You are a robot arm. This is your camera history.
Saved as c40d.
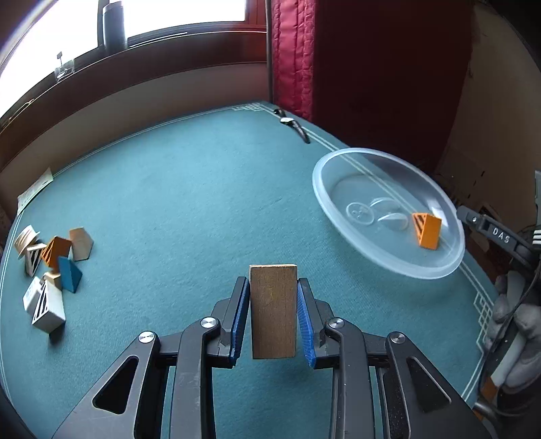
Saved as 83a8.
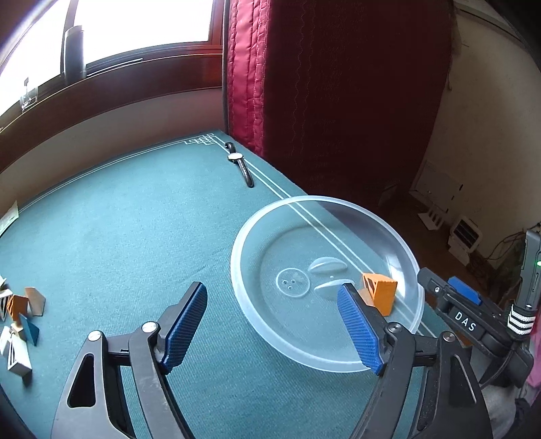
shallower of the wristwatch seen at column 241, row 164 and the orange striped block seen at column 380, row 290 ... the orange striped block
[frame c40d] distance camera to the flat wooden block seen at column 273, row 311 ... 10.7 centimetres
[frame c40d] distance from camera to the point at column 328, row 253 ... 20.6 centimetres
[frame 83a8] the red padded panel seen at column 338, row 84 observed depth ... 39.8 centimetres
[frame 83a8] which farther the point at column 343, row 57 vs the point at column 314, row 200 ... the point at column 343, row 57
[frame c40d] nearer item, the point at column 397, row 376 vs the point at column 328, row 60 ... the point at column 397, row 376
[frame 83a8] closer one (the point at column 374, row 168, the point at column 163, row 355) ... the point at column 163, row 355
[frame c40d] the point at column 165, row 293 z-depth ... 16.7 centimetres
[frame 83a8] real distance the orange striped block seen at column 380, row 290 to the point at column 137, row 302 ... 26.7 centimetres
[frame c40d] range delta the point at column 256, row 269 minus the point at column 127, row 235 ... -9.3 centimetres
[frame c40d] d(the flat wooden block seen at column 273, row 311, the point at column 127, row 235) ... 20.1 centimetres
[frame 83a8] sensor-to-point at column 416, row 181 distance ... 160.3 centimetres
